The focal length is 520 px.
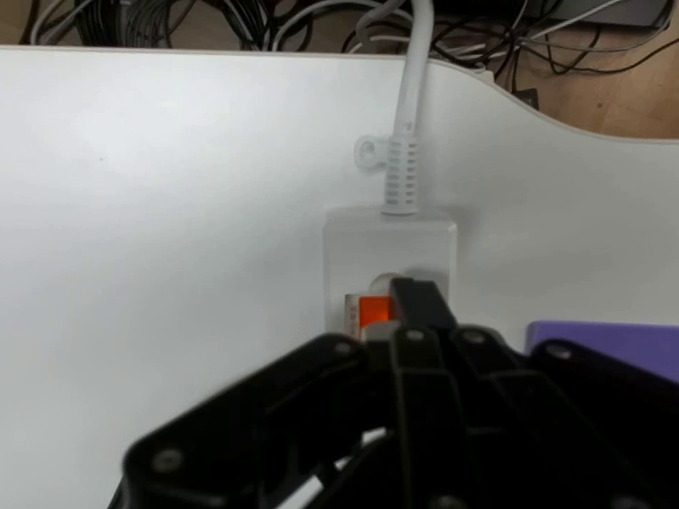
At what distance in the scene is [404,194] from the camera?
19.7cm

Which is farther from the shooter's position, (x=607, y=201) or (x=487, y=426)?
(x=607, y=201)

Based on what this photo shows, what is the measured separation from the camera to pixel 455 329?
13.5cm

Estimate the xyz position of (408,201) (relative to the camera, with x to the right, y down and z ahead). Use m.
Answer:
(0.026, -0.020, 0.199)

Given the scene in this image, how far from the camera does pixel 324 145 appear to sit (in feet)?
0.71

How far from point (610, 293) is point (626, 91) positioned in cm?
83.5

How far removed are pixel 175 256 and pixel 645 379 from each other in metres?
0.18

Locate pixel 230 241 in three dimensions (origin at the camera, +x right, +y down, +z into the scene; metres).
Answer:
(-0.048, -0.006, 0.225)

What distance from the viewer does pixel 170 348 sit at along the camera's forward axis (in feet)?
0.78

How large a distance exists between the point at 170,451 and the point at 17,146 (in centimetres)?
18.5

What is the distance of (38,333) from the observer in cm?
23.4

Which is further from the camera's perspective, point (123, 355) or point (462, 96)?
point (123, 355)

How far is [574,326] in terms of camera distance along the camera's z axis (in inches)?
9.27

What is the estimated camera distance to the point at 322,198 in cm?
22.1

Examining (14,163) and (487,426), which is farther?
(14,163)

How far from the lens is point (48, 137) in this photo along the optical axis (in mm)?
214

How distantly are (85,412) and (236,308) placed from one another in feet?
0.30
